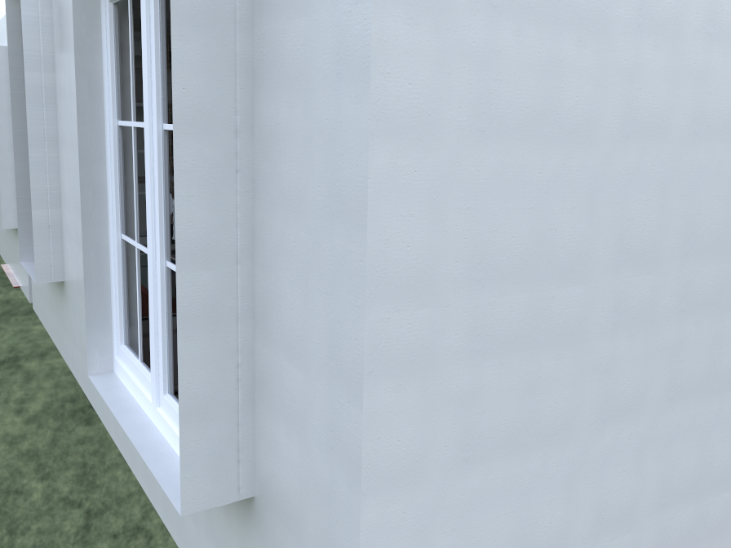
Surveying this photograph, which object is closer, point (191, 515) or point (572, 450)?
point (572, 450)

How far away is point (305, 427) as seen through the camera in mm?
2176

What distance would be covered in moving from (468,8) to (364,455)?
3.88 feet

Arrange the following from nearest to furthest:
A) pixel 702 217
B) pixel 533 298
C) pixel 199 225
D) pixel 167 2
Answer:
1. pixel 533 298
2. pixel 199 225
3. pixel 702 217
4. pixel 167 2

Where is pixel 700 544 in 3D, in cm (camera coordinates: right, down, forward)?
(131, 105, 288)

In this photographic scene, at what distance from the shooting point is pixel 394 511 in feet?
6.57

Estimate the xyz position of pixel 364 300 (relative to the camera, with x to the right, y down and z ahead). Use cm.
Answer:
(0, 7, 182)

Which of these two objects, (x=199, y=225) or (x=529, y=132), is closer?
(x=529, y=132)

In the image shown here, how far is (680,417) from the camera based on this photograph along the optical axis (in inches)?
104

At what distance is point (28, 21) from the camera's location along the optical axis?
5.16 meters

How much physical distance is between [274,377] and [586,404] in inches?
39.6

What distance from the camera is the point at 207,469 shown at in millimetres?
2460

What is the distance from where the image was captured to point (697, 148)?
241cm

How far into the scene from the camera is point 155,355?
9.99ft

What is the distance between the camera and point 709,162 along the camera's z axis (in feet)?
8.07

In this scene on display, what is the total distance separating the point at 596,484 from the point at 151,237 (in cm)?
192

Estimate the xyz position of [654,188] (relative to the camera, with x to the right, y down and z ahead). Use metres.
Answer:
(0.94, -0.28, 2.33)

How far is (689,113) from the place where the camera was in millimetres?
2356

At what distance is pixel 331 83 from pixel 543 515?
4.93ft

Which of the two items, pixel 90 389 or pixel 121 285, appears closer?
pixel 121 285

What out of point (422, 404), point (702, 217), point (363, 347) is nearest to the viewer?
point (363, 347)

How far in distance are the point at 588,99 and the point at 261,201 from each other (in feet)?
3.43

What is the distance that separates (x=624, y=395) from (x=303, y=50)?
5.03ft
